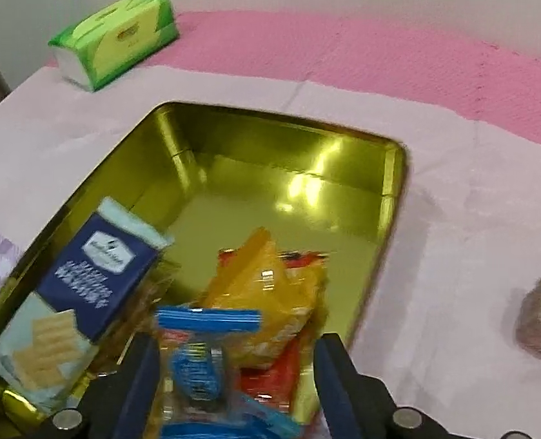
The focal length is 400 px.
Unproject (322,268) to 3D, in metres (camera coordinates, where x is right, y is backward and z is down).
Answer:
(0.026, -0.201, 0.025)

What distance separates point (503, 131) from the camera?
27.6 cm

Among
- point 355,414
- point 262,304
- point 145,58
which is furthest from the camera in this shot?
point 145,58

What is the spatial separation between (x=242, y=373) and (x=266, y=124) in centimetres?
15.3

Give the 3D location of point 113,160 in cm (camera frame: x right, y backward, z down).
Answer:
(-10.0, -24.0, -3.9)

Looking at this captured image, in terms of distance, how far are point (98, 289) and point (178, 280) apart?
5.8 centimetres

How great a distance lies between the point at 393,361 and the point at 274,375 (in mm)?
64

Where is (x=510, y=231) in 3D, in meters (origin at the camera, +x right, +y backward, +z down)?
(0.154, -0.220, 0.005)

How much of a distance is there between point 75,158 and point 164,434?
27.1cm

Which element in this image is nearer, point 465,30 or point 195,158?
point 195,158

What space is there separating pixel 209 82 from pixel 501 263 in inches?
11.75

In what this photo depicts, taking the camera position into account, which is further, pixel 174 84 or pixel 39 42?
pixel 39 42

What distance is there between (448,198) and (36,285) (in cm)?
26.0

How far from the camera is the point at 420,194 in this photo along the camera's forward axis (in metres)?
0.248

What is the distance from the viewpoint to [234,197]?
0.266 metres

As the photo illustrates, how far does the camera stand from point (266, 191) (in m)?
0.264

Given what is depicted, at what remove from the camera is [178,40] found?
0.446 meters

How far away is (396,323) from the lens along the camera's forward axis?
0.196 metres

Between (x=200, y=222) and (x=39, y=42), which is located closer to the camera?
(x=200, y=222)

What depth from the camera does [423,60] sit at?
34.6 centimetres

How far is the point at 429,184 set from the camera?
25.1 cm

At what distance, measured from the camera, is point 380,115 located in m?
0.303

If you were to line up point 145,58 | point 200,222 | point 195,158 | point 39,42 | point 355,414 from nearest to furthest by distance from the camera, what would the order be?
1. point 355,414
2. point 200,222
3. point 195,158
4. point 145,58
5. point 39,42
